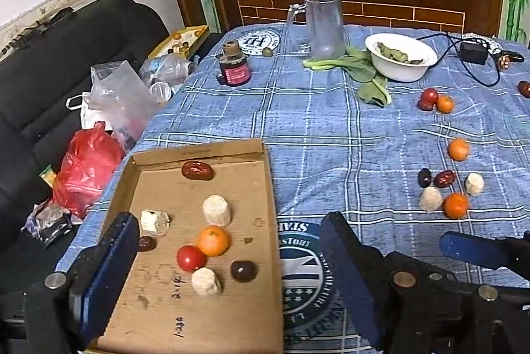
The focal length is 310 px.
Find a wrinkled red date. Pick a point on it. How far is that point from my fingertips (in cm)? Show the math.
Where the fingertips would meet: at (229, 214), depth ≈ 13.1 cm
Wrinkled red date: at (196, 170), depth ≈ 43.2 cm
Forward = object depth - fingertip depth = 43.2 - 13.1 = 30.1 cm
Right of the fingertips ≈ -4.7 cm
Down from the fingertips ≈ 1.7 cm
Straight-line distance = sqrt(forward^2 + right^2 + down^2) = sqrt(30.1^2 + (-4.7)^2 + 1.7^2) = 30.5 cm
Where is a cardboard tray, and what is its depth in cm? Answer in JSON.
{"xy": [162, 323], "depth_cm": 28.1}
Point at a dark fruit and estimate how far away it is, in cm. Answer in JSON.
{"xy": [244, 271], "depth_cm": 30.6}
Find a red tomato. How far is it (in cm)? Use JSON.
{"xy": [190, 257], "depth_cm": 31.7}
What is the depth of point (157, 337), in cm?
26.9
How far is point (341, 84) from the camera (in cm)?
54.9
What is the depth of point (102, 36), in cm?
122.2
